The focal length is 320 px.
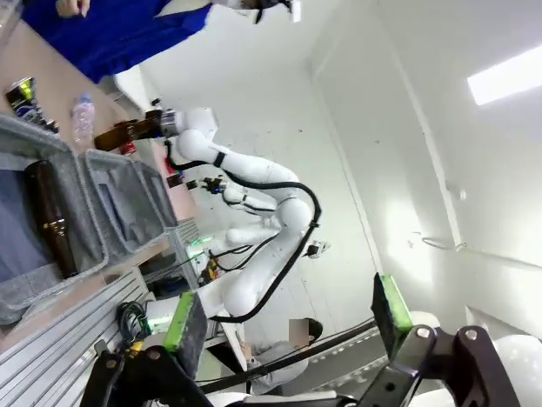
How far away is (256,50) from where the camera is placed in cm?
293.9

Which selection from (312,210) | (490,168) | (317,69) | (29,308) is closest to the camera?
(29,308)

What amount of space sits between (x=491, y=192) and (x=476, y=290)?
87.9cm

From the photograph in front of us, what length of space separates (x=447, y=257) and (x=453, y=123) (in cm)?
115.8

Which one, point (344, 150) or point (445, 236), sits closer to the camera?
point (445, 236)

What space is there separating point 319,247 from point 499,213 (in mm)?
1505

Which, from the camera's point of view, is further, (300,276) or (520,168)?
(300,276)

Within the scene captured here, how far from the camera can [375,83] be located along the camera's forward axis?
2.462 metres

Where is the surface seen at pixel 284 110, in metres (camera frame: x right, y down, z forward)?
(0.163, -1.094, 3.621)

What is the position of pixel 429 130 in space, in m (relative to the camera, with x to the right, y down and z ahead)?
(1.153, -0.533, 2.064)

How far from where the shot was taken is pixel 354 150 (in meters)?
3.359

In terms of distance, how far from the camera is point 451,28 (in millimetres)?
1451

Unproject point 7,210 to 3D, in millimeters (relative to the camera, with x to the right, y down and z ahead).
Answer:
(-370, 8, 332)

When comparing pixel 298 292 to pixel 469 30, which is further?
pixel 298 292

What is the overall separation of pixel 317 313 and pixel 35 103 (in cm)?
375.7

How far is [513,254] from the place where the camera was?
1.592m

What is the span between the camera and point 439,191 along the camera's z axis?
7.242 feet

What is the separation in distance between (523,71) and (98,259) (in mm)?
1819

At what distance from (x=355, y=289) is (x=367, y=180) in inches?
54.40

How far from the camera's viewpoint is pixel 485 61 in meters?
1.334

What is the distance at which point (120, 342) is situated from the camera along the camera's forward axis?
2.475 ft

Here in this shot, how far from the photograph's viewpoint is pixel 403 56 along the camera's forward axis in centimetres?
198.4

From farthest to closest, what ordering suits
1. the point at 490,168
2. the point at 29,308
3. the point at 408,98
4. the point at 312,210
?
the point at 408,98 > the point at 490,168 > the point at 312,210 > the point at 29,308
